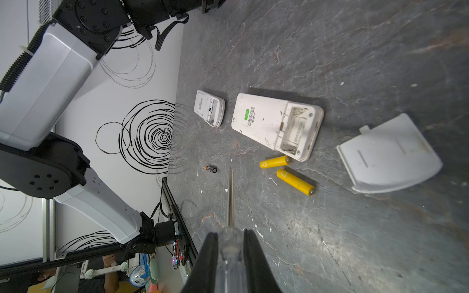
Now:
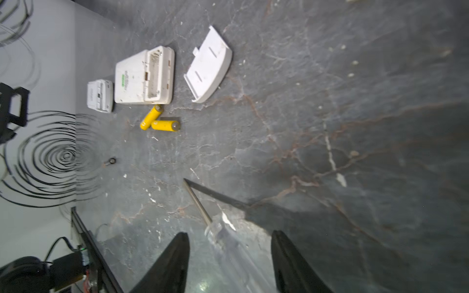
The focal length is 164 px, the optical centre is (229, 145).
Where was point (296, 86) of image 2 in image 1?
out of view
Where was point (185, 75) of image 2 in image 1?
[339, 147]
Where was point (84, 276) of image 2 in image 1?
[174, 242]
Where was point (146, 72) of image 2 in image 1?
[282, 123]
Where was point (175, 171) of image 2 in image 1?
[297, 228]
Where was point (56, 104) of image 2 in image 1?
[162, 94]
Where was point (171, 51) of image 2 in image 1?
[321, 112]
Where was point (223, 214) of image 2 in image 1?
out of view
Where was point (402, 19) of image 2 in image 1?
out of view
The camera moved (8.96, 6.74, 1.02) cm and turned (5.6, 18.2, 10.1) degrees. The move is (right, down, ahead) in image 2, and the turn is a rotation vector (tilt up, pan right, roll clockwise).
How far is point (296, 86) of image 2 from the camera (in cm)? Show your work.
Same point in image 1: out of view, so can't triangulate
Depth by eye: about 9.5 cm
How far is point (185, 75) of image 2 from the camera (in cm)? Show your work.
Same point in image 1: (339, 147)
Lens distortion: small
With the camera's turn undone = (339, 147) rotated by (-5.6, -18.2, -10.1) degrees = (275, 149)
Shift in x = 275 - 185 = 90 px
Pixels from centre = 275 - 229 = 46 px
Depth = (focal length * move right - pixels from centre * move ahead) / shift = (164 * 8.96 - 46 * 1.02) / 90 = (1469.44 - 46.92) / 90 = 1422.52 / 90 = 15.8 cm
